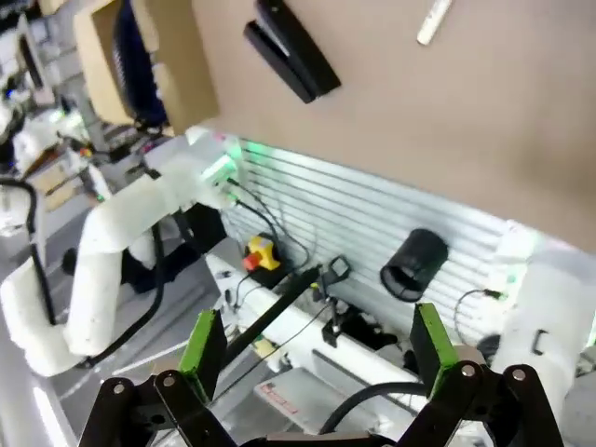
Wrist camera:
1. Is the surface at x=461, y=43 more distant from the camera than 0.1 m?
Yes
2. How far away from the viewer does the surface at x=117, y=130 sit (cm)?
213.9
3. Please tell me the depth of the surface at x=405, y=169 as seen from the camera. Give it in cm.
33.5
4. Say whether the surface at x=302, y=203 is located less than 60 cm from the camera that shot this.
No
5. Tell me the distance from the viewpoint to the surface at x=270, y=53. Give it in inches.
12.7
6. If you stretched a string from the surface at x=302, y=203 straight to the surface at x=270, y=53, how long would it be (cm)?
44.7
